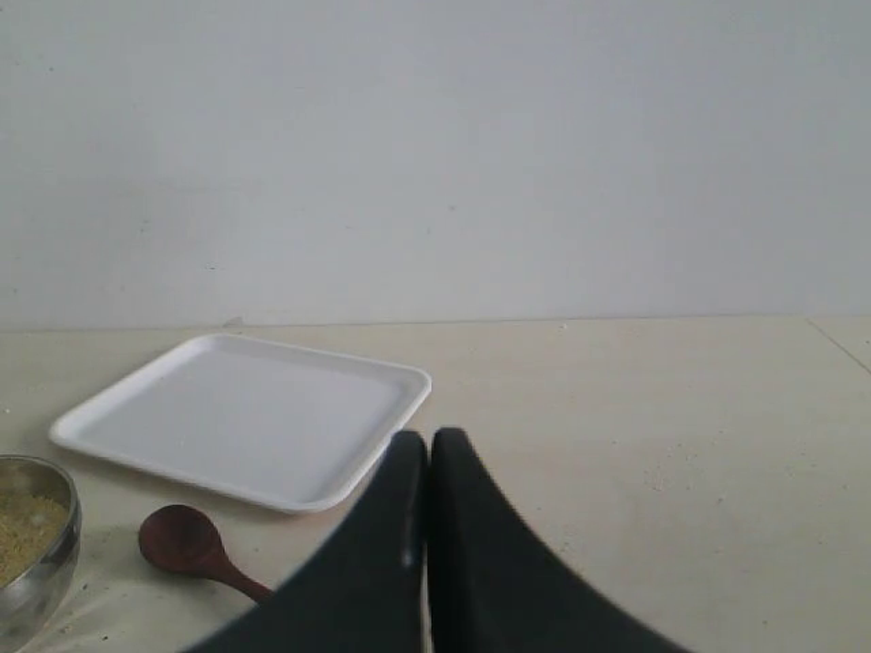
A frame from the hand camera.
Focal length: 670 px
Operator: Which is farther from the gripper's fingertips, the white tray at (x=274, y=425) or the bowl at (x=31, y=597)? Answer in JSON.
Robot: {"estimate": "white tray"}
Operator: left or right: which way must the spoon at (x=180, y=540) be moved to line up with the gripper? Answer in JSON.
Robot: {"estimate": "right"}
Operator: Moving forward 0.3 m, would the gripper's fingertips stop short of the spoon at (x=180, y=540)? Answer in JSON.
Robot: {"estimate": false}
Operator: In image coordinates, must the spoon at (x=180, y=540) move up or down to reach the white tray at (x=274, y=425)? Answer in JSON.
Robot: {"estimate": "up"}
